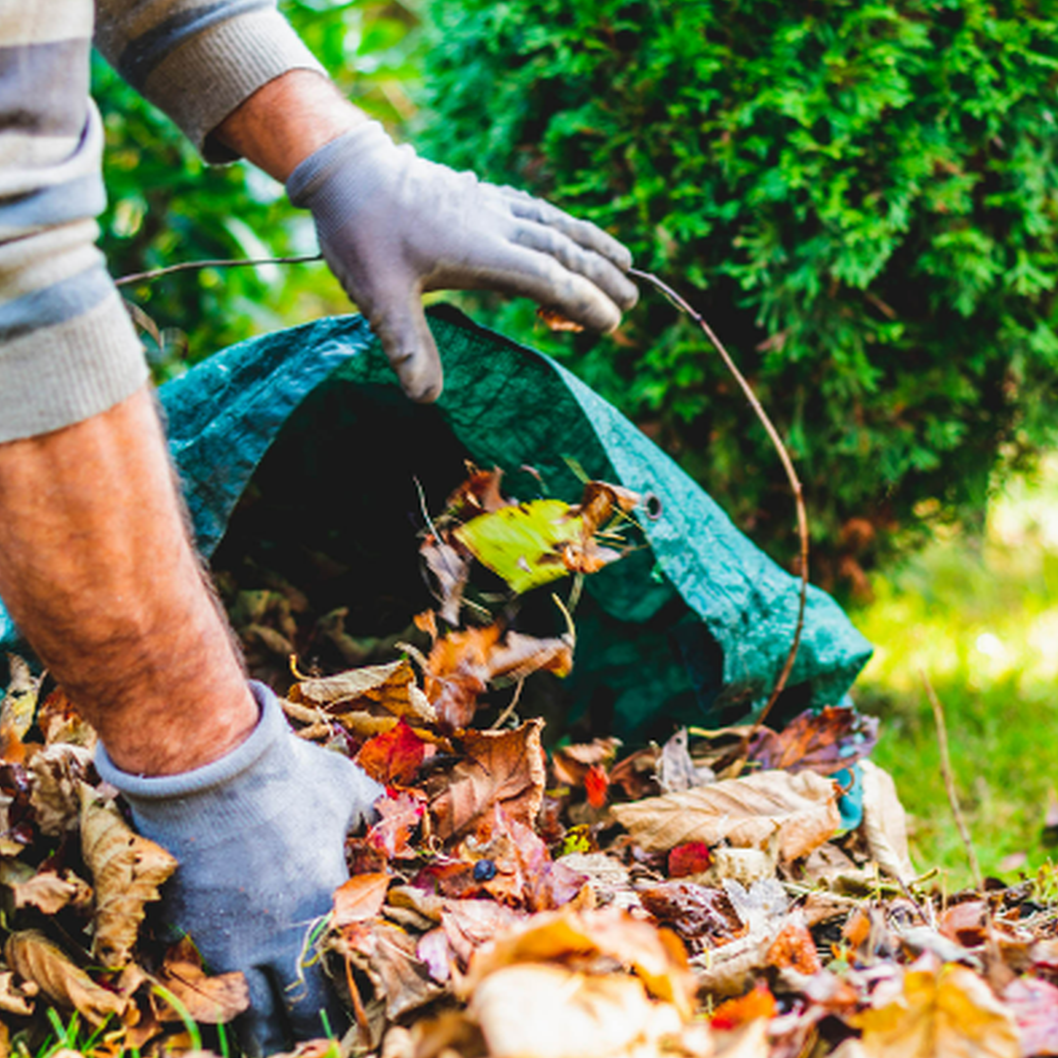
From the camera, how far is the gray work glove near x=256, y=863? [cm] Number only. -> 92
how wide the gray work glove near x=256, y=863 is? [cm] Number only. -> 10
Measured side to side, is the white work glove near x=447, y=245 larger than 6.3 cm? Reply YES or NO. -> YES
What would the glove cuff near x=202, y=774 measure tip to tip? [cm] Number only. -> 9
